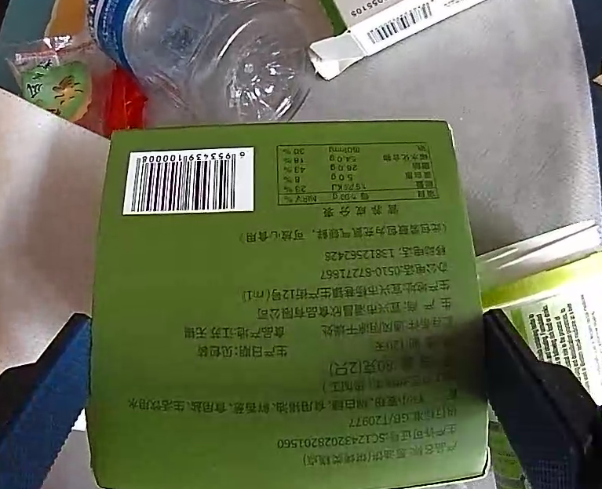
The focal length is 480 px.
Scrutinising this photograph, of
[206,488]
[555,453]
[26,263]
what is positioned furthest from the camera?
[26,263]

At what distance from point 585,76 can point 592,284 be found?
9.4cm

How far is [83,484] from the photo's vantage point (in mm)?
249

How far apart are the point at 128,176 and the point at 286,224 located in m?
0.043

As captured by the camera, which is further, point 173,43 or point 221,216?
point 173,43

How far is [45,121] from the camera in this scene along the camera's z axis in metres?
0.180

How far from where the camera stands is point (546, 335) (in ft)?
0.393

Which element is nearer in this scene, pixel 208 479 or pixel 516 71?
pixel 208 479

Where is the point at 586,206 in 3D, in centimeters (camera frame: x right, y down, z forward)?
(10.8, -1.2, 15.9)

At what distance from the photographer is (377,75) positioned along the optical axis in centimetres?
20.3

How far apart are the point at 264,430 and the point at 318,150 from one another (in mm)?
69

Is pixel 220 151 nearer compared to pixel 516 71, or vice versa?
pixel 220 151

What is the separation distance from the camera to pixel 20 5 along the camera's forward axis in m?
0.363

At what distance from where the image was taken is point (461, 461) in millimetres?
102

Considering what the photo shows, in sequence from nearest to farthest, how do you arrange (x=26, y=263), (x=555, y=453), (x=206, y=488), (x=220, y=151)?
(x=555, y=453), (x=206, y=488), (x=220, y=151), (x=26, y=263)

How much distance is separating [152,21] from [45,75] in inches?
3.91

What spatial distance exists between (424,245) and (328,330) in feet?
0.101

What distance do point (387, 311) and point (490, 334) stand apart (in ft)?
0.083

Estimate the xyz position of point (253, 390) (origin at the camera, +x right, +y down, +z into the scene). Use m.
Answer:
(-0.010, 0.033, 0.105)

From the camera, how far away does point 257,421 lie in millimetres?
103

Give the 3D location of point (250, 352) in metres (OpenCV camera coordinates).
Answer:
(-0.011, 0.025, 0.107)

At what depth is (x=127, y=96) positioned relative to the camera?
251 mm

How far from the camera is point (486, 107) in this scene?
18.0cm
